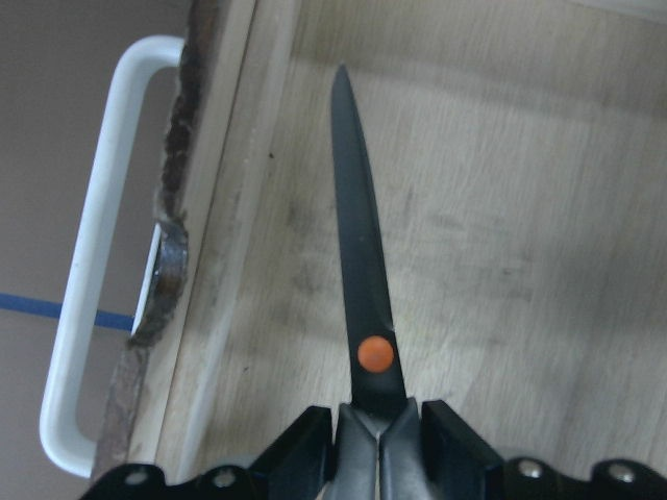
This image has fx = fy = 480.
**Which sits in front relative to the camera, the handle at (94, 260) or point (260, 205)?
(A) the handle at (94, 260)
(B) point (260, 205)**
(A) the handle at (94, 260)

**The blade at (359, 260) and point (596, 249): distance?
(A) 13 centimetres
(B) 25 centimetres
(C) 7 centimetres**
(A) 13 centimetres

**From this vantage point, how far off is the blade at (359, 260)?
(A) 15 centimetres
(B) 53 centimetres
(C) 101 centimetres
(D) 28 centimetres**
(A) 15 centimetres

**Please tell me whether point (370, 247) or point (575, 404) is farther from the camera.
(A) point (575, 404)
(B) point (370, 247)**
(A) point (575, 404)

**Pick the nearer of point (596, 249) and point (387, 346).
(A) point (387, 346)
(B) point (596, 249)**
(A) point (387, 346)

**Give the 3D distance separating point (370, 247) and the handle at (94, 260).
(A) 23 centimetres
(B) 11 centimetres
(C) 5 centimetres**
(B) 11 centimetres

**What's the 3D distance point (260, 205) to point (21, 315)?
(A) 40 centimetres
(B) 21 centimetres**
(B) 21 centimetres

